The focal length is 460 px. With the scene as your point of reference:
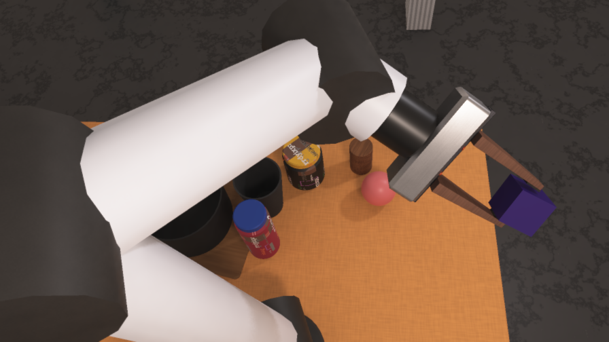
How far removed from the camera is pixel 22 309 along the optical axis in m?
0.20

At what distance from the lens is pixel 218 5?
2365 mm

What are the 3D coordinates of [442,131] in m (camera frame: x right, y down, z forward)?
(0.134, -0.038, 0.447)

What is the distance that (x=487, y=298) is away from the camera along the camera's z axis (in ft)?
2.61

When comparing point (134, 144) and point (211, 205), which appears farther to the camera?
point (211, 205)

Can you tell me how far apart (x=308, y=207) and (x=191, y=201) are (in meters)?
0.61

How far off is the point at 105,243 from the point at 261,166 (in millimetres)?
629

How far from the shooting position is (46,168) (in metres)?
0.24

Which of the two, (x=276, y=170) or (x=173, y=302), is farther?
(x=276, y=170)

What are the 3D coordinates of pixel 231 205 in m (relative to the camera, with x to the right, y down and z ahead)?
(-0.146, 0.069, 0.923)

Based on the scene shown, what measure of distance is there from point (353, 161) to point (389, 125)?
0.46 meters

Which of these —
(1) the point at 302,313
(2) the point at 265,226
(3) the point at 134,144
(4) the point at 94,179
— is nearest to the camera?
(4) the point at 94,179

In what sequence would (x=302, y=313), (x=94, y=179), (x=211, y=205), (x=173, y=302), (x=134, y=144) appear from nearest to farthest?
(x=94, y=179) → (x=134, y=144) → (x=173, y=302) → (x=302, y=313) → (x=211, y=205)

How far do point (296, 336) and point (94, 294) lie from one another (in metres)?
0.48

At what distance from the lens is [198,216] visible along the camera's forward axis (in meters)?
0.93

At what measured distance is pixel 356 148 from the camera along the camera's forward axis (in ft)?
2.90

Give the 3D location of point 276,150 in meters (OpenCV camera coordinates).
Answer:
(-0.059, -0.043, 0.990)

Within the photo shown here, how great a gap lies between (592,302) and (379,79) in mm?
1466

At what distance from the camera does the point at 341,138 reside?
18.36 inches

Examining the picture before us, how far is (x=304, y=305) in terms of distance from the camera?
0.82 meters

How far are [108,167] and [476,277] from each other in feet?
2.36

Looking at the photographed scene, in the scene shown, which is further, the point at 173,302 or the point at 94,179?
the point at 173,302

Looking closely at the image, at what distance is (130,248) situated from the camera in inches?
11.16
